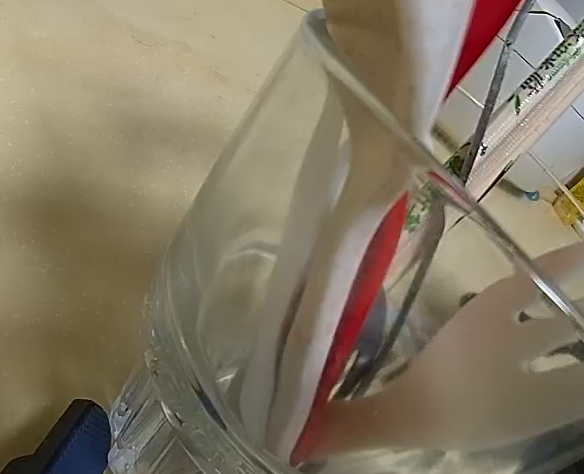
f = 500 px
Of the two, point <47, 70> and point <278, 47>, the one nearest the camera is point <47, 70>.
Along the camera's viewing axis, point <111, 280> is 15.6 cm out.
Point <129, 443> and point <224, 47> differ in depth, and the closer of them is point <129, 443>.
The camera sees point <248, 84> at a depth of 33.8 cm.
